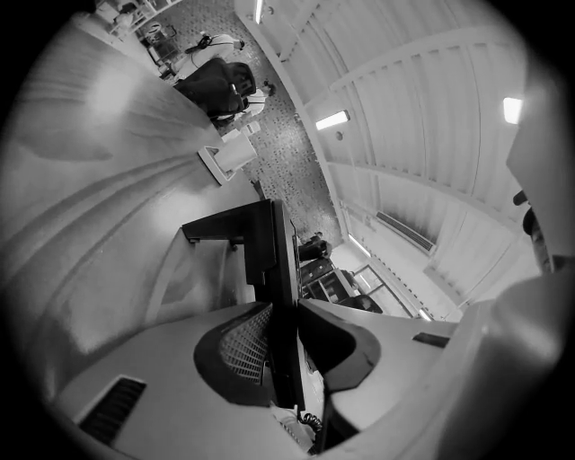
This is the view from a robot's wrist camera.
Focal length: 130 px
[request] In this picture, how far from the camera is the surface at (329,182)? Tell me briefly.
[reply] Estimated at 3.92 metres.
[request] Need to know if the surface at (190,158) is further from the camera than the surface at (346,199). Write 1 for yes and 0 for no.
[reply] 0
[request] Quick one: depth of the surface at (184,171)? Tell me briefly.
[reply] Looks like 0.16 metres.
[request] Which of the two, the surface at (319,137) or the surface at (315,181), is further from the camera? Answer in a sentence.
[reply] The surface at (315,181) lies farther out.
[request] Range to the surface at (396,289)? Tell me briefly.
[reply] Approximately 3.14 metres.
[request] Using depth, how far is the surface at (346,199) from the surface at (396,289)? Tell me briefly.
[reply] roughly 3.17 metres
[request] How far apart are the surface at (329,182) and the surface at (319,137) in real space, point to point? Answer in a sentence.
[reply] They're about 1.33 metres apart.
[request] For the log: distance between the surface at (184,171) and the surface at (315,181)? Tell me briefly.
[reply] Straight line: 3.96 metres.
